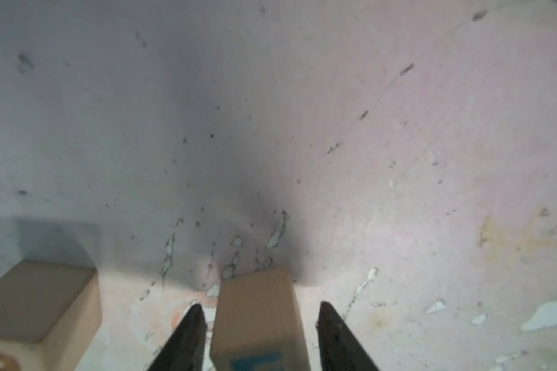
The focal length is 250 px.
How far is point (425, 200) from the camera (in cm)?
8.9
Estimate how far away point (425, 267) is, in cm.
10.0
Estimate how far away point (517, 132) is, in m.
0.080
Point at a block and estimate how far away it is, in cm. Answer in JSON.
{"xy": [257, 333], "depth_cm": 7.6}
